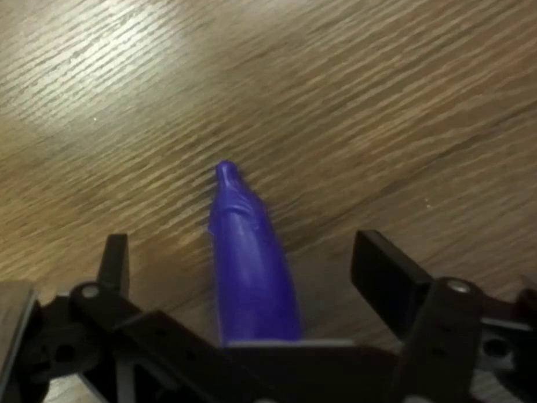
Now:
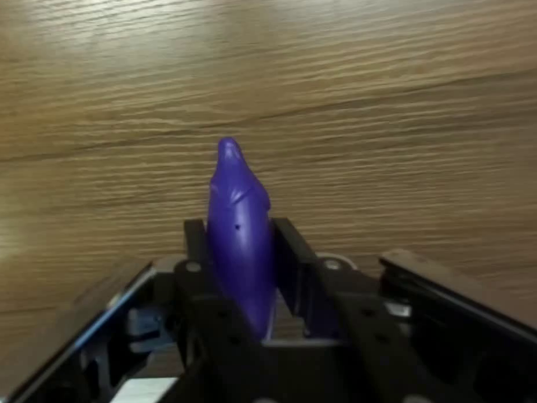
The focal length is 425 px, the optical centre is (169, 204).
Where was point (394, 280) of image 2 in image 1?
on the gripper
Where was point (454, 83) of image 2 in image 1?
out of view
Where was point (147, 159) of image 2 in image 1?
[420, 202]
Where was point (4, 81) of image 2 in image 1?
[186, 181]
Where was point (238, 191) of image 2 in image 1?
moved
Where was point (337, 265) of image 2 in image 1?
on the gripper
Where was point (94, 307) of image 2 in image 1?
on the gripper
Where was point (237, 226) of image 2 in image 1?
moved
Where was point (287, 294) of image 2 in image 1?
on the gripper
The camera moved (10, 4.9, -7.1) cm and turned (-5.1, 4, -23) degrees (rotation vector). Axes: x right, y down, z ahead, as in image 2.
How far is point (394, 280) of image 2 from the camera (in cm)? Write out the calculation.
Match in image 1: it moves with the camera, so can't triangulate
Estimated depth ≈ 11.8 cm
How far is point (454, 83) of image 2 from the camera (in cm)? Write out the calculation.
Match in image 1: out of view, so can't triangulate
Estimated depth ≈ 23.0 cm
